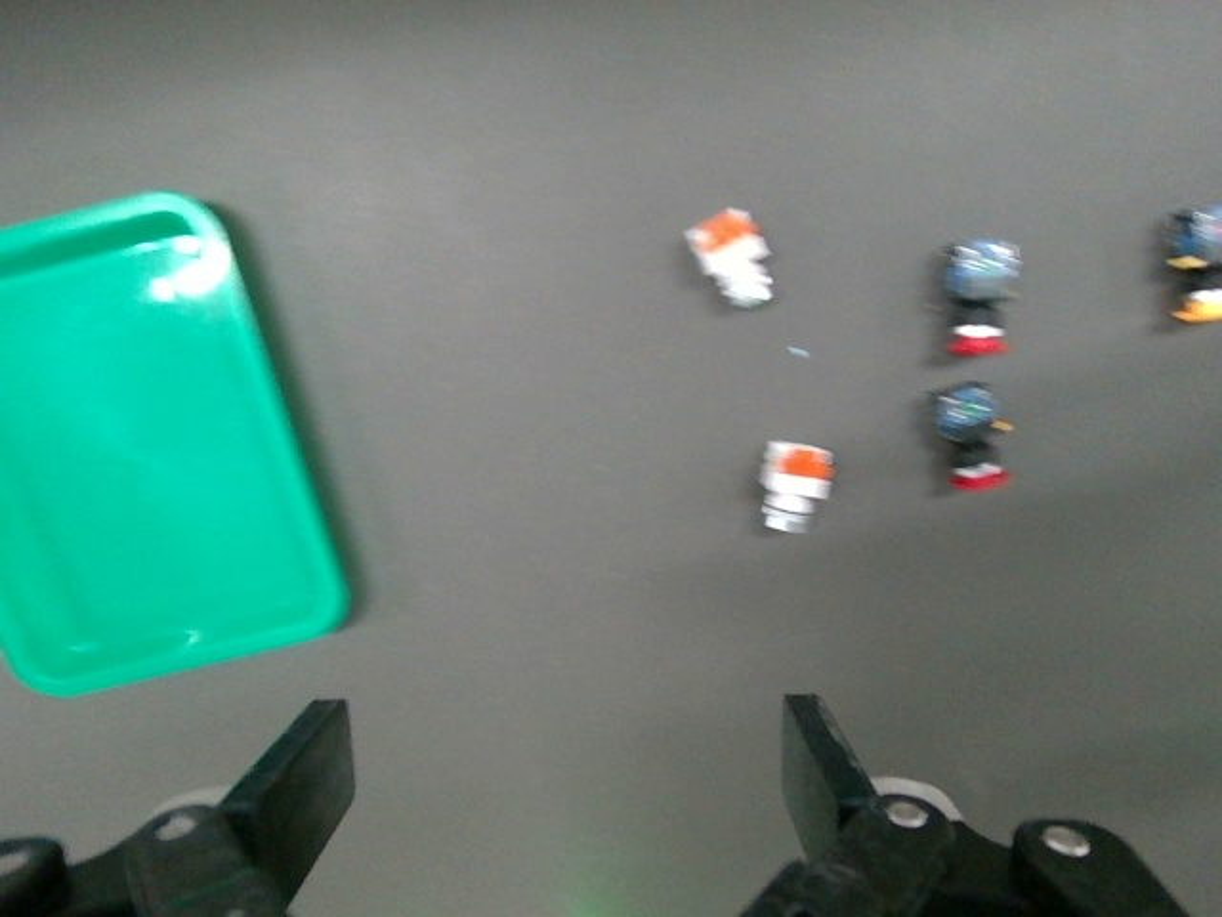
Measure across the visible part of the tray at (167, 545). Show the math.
Actual size: about 33.4 cm
Opposite edges: (72, 213), (185, 667)
Size in pixels = sqrt((185 - 72)^2 + (667 - 213)^2) = 468 px
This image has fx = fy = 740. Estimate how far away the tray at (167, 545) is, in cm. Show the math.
Depth = focal length * actual size / size in pixels = 740 * 33.4 / 468 = 52.8 cm
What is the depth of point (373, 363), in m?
0.544
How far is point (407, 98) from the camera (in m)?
0.505
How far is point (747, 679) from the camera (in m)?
0.602
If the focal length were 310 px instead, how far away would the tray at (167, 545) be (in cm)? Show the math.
Depth = focal length * actual size / size in pixels = 310 * 33.4 / 468 = 22.1 cm
